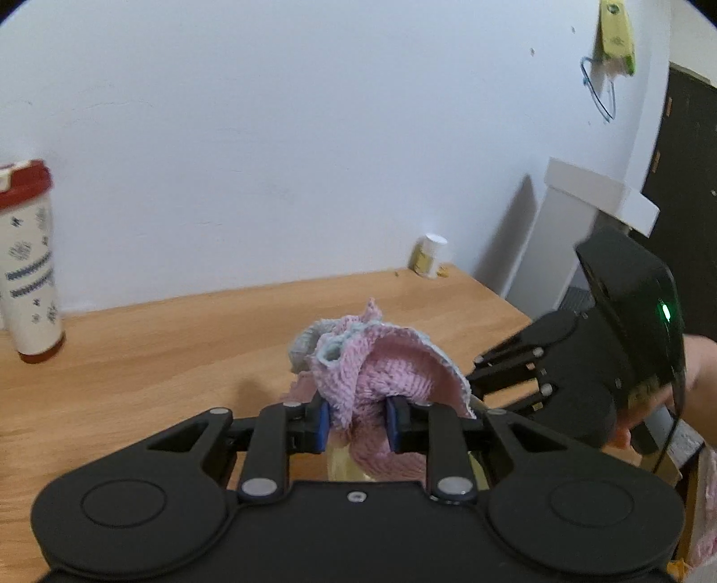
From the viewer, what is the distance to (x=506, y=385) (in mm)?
222

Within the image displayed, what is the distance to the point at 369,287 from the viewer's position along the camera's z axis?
0.499 metres

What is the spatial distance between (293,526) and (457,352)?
1.268 ft

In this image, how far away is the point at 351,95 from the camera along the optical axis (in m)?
0.353

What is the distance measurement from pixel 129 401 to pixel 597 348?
1.177 feet

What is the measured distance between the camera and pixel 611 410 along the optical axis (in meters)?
0.127

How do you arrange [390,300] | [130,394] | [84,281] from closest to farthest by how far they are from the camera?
1. [130,394]
2. [84,281]
3. [390,300]

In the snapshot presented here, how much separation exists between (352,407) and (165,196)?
1.016 feet

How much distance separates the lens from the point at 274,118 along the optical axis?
0.319m

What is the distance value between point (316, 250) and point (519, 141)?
1.616 feet

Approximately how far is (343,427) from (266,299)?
320 millimetres

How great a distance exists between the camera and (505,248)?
0.771 metres

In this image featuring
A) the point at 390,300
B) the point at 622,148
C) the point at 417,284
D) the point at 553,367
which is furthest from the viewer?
the point at 622,148

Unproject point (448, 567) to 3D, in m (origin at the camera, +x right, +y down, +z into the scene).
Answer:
(0.013, 0.041, 0.038)

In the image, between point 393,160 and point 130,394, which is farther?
point 393,160

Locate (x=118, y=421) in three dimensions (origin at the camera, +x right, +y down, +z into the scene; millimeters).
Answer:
(-203, 99, 210)

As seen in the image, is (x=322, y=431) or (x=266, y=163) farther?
(x=266, y=163)

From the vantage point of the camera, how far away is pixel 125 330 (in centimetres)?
29.7

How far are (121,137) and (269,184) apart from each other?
0.605 feet

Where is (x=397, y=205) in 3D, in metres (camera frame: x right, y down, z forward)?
(0.056, -0.151, 0.501)

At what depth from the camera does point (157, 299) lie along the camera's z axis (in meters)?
0.352

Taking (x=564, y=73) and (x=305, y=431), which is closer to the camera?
(x=305, y=431)

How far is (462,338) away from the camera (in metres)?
0.438
